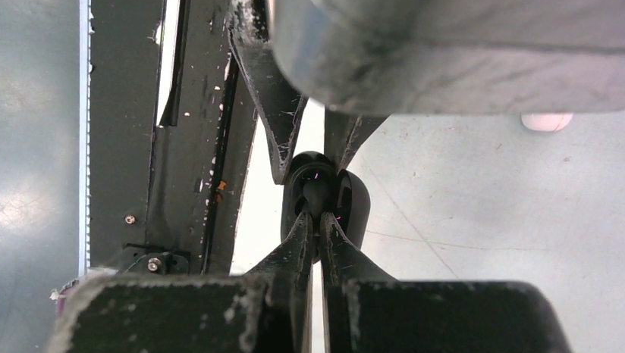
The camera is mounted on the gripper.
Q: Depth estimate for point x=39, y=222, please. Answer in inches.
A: Point x=39, y=222 lies at roughly 13.5 in from the camera.
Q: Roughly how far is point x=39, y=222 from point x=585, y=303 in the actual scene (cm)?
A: A string stretched from point x=39, y=222 to point x=585, y=303 would measure 64.6 cm.
